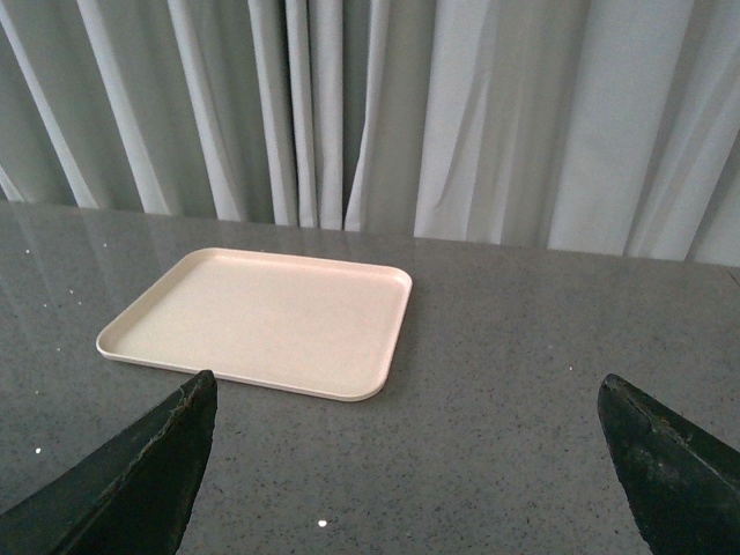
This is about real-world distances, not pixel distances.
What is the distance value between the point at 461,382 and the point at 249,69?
0.511 meters

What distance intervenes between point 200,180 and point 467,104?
1.503 ft

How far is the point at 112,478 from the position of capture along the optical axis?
6.6 cm

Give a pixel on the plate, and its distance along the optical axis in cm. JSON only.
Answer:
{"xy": [266, 318], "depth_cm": 52.7}

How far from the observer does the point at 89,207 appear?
82.7 cm

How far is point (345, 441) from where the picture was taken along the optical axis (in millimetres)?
381

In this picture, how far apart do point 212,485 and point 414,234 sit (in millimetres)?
470

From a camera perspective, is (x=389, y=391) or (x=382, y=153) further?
(x=382, y=153)

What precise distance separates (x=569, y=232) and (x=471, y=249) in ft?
0.447

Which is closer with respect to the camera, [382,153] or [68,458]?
[68,458]

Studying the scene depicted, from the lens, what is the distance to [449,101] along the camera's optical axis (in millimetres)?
550

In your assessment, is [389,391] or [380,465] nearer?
[380,465]

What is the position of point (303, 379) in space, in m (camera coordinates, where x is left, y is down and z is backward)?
(0.064, 0.093, -0.442)

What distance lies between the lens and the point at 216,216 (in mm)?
794

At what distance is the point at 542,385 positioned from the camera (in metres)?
0.434

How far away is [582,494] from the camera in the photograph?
33.8cm

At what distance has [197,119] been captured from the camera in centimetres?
67.2

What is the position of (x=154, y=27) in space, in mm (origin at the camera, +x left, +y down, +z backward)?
(303, -360, -640)
